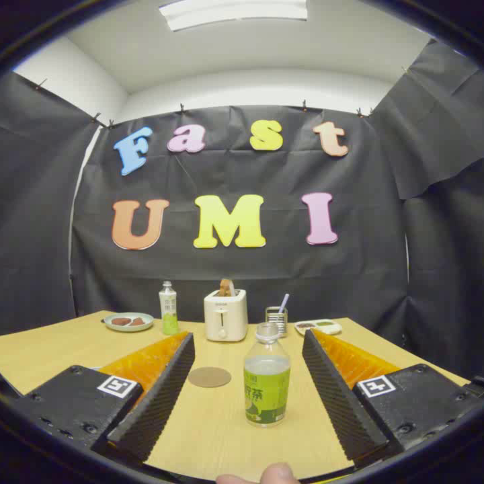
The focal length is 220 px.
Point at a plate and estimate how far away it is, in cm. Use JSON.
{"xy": [121, 314], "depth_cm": 74.9}
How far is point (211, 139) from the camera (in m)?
1.038
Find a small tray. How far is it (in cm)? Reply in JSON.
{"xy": [324, 325], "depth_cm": 73.2}
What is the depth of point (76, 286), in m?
0.912
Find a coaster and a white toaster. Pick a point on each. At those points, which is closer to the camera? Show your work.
Coaster: at (208, 377), depth ≈ 38.9 cm
White toaster: at (226, 311), depth ≈ 64.6 cm
Compare the depths: 38.9 < 64.6
Closer to the camera: coaster
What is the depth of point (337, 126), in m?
1.021
